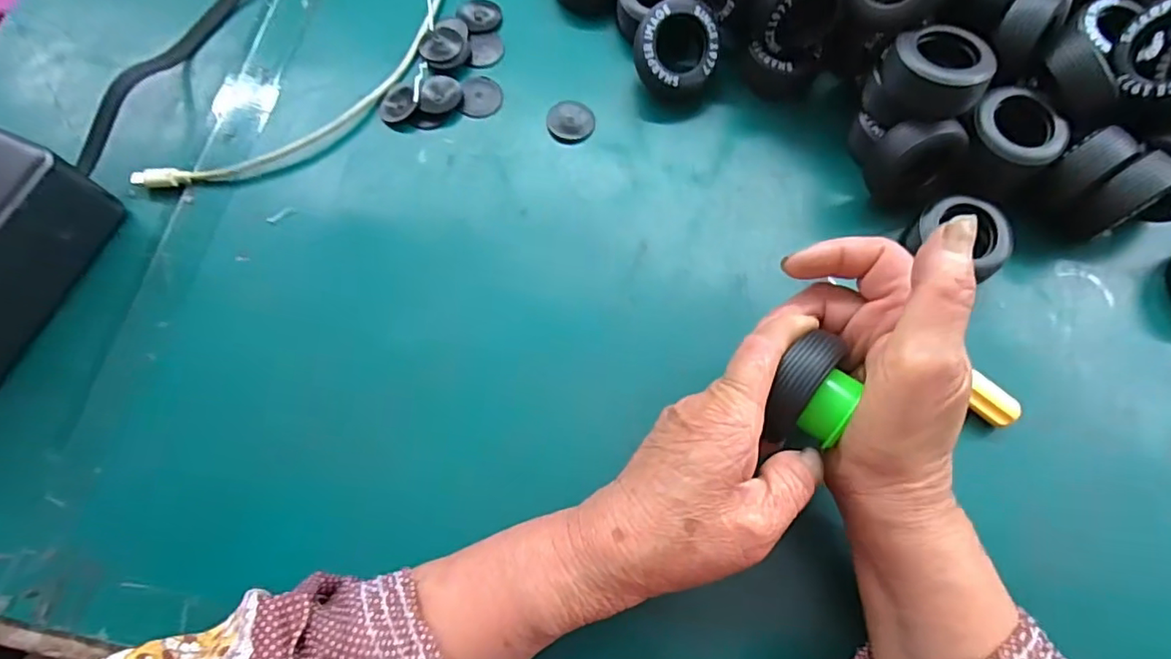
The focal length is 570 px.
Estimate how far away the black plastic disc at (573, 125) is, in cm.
34.3
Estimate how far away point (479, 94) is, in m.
0.34
